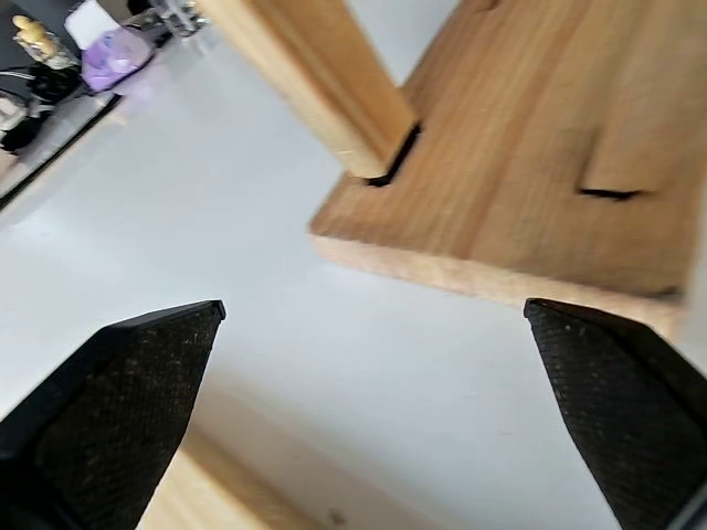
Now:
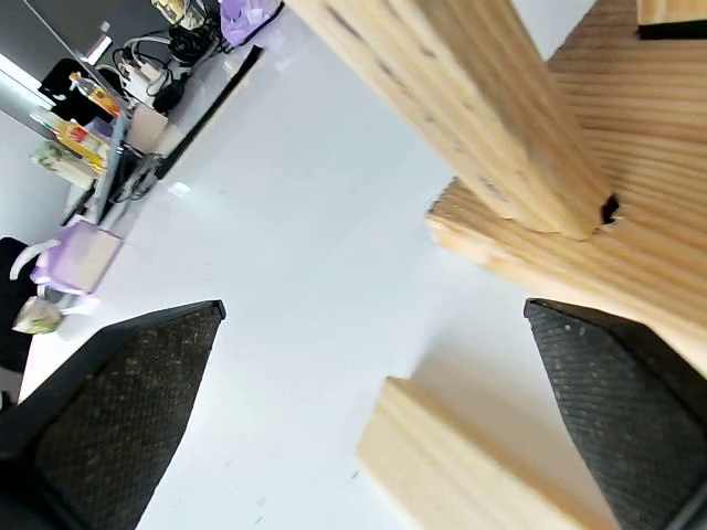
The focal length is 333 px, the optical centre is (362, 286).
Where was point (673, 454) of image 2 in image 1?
on the gripper
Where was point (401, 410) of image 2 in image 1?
hidden
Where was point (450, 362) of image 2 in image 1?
hidden
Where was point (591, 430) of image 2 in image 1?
on the gripper
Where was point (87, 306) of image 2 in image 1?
out of view
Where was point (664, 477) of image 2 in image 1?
on the gripper
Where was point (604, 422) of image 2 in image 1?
on the gripper
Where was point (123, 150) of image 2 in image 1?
out of view
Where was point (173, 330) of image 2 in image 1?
on the gripper
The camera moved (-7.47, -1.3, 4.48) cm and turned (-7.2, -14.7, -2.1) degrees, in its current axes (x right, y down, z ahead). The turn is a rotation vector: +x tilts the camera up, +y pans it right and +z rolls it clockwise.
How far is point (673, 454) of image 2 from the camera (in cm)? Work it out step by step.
In image 1: it moves with the camera, so can't triangulate
Depth ≈ 5.0 cm
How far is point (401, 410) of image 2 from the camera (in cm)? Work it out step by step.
In image 1: hidden, so can't triangulate
Depth ≈ 13.6 cm
